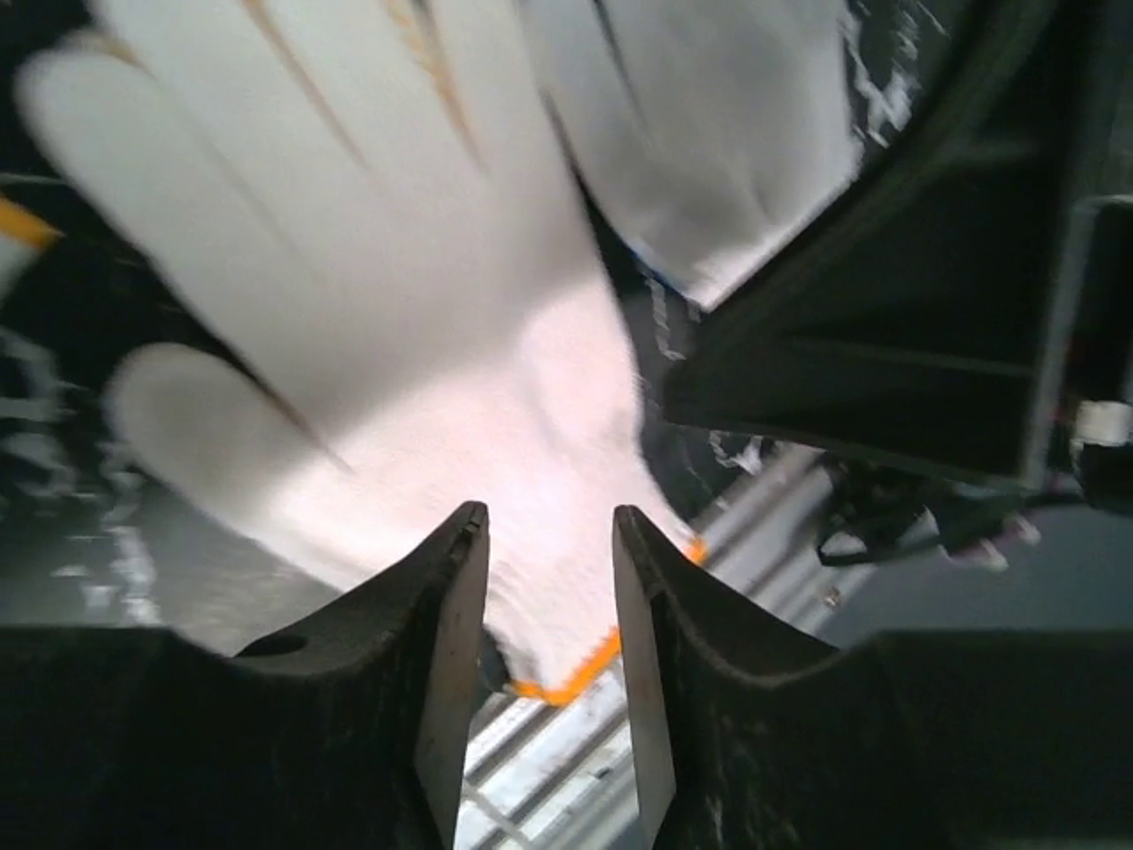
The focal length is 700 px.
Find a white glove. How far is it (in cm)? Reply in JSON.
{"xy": [337, 172], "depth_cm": 18.8}
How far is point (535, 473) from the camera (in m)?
0.235
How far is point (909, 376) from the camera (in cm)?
14.5
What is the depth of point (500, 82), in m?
0.203
